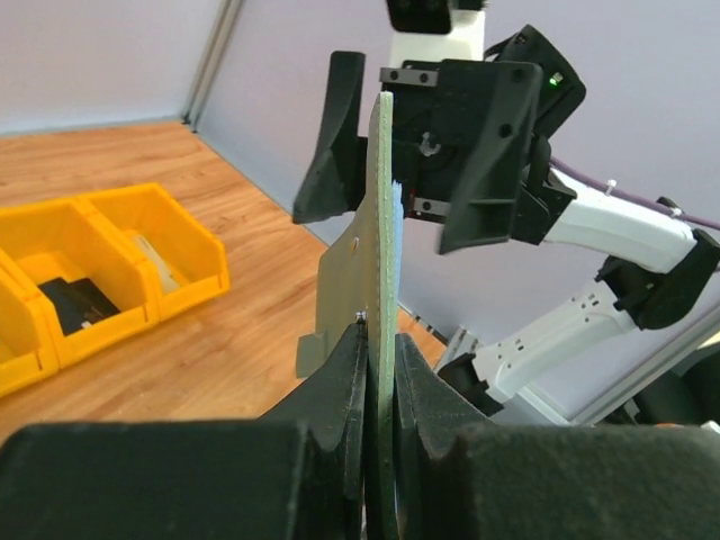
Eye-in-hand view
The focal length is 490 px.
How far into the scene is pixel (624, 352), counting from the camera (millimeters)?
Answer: Around 837 millimeters.
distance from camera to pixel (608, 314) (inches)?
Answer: Around 21.3 inches.
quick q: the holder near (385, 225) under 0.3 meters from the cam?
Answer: Yes.
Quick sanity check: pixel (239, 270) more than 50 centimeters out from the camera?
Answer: Yes.
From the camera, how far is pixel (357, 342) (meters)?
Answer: Around 0.123 meters.
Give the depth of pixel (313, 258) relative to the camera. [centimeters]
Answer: Around 89.8 centimeters.
